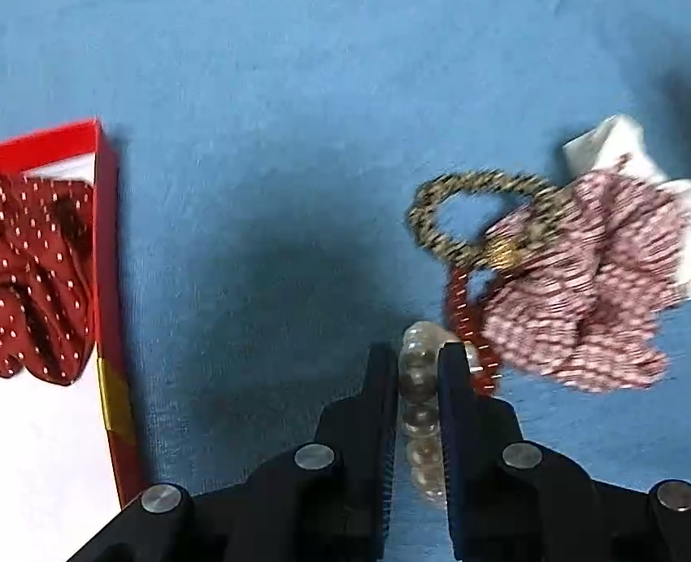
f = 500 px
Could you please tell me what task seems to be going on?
Sorting accessories into a box
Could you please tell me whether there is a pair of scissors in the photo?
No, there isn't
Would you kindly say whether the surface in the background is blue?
Yes, it is blue
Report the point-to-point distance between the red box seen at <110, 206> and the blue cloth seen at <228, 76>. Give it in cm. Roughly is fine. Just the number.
10
